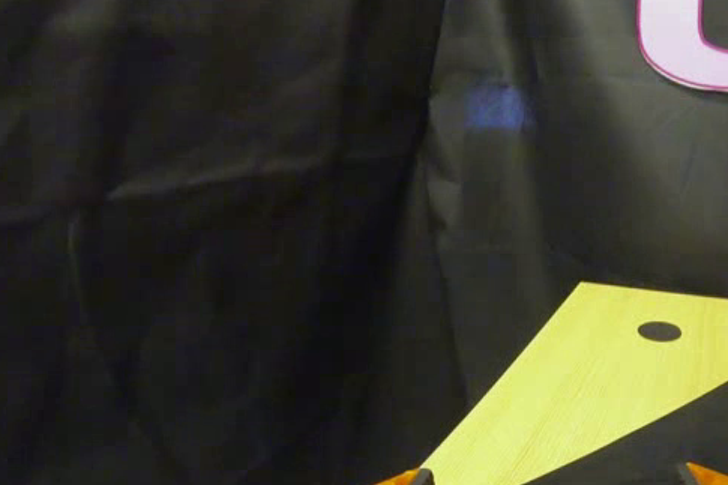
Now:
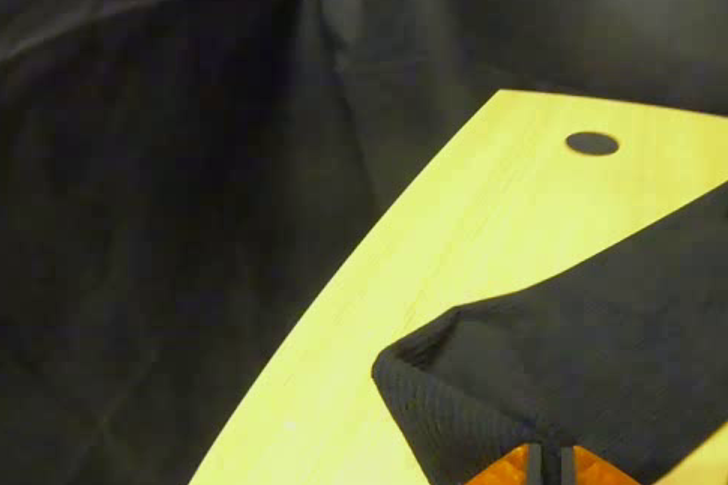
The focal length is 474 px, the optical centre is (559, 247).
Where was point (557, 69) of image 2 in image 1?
[629, 265]
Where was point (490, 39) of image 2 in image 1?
[571, 234]
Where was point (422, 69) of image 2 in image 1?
[512, 253]
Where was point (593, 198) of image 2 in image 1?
[660, 378]
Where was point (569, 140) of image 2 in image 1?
[640, 329]
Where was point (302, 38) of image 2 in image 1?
[412, 216]
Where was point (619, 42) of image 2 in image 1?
[680, 238]
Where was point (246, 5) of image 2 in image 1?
[371, 183]
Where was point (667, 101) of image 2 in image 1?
[722, 293]
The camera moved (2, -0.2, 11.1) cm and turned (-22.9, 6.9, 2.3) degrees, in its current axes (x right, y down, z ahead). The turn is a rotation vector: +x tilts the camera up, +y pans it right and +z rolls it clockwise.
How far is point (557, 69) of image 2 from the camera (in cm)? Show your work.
In image 1: (629, 265)
Lens distortion: too large to triangulate
Depth by eye ≈ 62.8 cm
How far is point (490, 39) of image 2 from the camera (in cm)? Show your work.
In image 1: (571, 234)
Lens distortion: too large to triangulate
Depth by eye ≈ 61.9 cm
